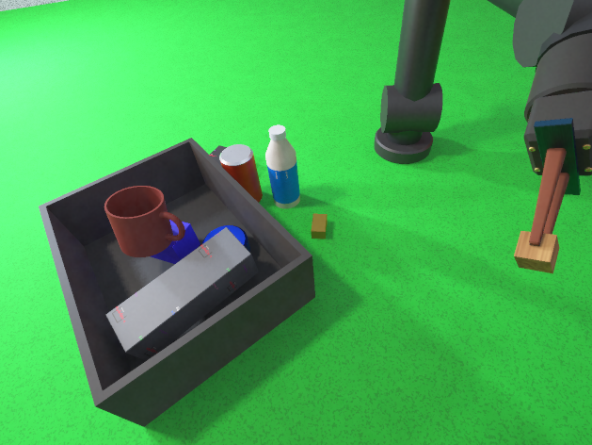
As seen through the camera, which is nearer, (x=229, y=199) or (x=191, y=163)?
(x=229, y=199)

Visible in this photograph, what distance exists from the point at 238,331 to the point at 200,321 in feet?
0.364

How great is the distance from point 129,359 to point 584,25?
0.675 m

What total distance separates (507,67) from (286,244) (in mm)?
1008

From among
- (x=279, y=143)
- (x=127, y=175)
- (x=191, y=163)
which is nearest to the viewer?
(x=279, y=143)

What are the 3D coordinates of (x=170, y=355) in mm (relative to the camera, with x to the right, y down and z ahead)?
(-147, 155, 374)

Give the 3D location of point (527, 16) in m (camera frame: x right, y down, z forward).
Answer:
(0.256, -0.228, 0.353)

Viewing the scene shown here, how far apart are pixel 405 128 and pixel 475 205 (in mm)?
215

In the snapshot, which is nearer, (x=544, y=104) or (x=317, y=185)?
(x=544, y=104)

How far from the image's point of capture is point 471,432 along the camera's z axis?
0.398 m

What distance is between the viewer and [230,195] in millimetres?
612

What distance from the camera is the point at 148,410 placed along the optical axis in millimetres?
413

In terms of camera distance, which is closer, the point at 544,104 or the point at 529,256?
the point at 529,256

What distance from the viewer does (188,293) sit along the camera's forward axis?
0.457m

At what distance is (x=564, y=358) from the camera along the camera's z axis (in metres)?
0.444

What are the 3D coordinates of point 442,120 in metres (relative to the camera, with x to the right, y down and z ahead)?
(0.389, -0.271, 0.846)

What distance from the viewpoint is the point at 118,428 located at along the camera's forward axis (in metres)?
0.432

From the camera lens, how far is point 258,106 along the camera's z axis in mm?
976

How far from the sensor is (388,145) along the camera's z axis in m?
0.736

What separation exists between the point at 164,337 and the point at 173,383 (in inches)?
2.83

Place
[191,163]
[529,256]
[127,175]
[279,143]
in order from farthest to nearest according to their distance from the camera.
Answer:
[191,163] > [127,175] > [279,143] > [529,256]

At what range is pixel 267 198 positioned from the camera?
0.704 meters

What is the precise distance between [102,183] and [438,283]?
0.631 meters
